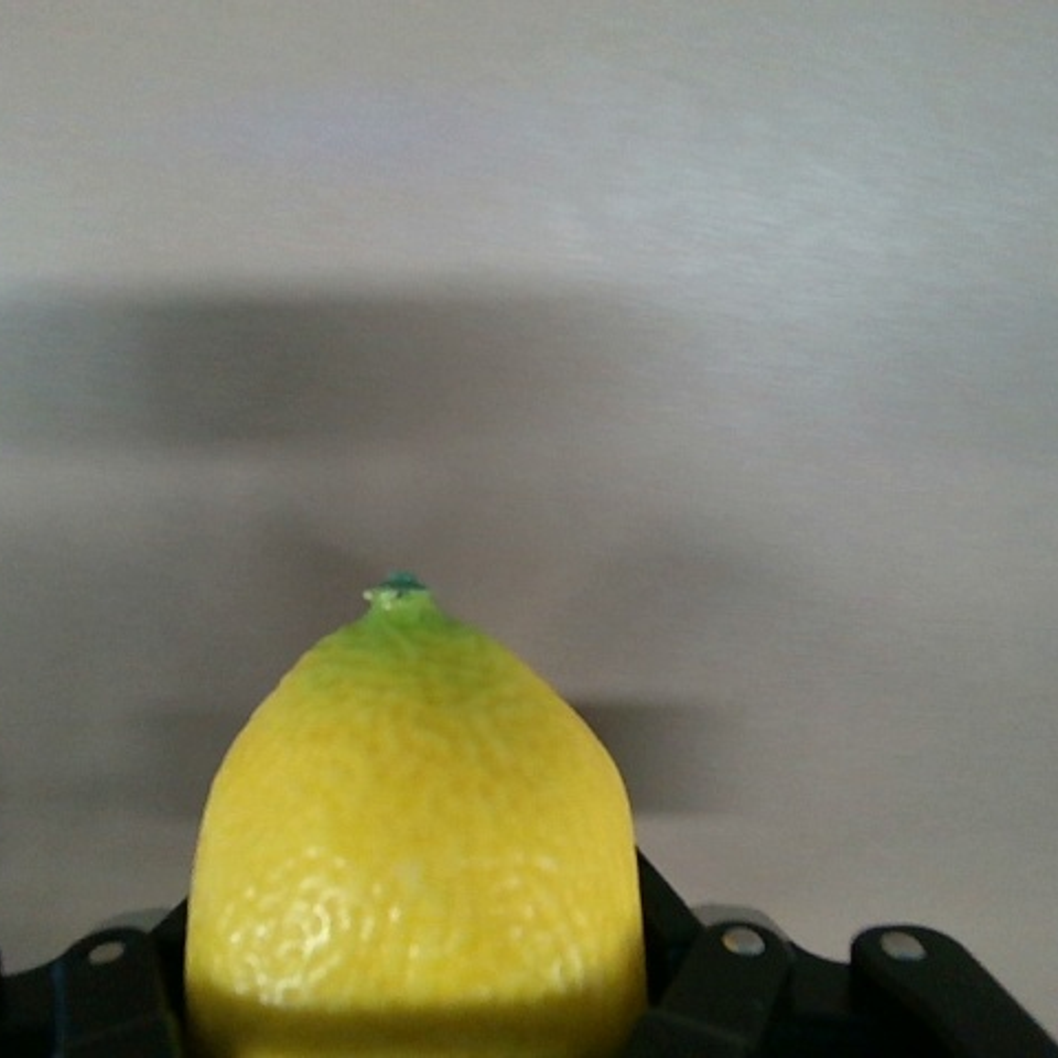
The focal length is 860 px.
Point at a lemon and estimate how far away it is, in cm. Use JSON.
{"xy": [415, 871], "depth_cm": 9.0}
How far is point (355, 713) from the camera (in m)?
0.10
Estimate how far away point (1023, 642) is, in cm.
18.4
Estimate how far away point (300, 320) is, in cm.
17.1
